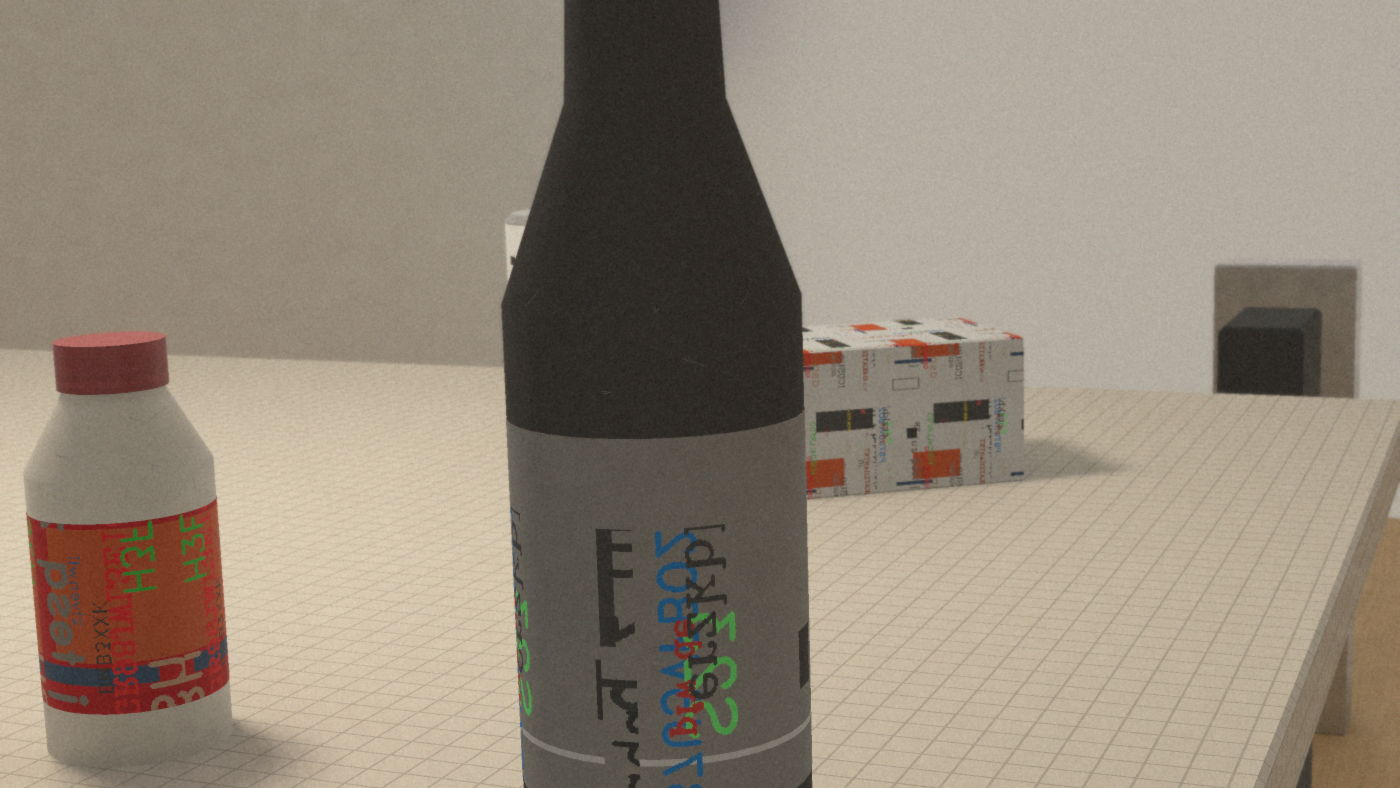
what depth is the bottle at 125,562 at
approx. 53.1 cm
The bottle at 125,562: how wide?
approx. 5.0 cm
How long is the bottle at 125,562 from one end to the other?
approx. 11.8 cm
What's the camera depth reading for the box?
approx. 84.5 cm
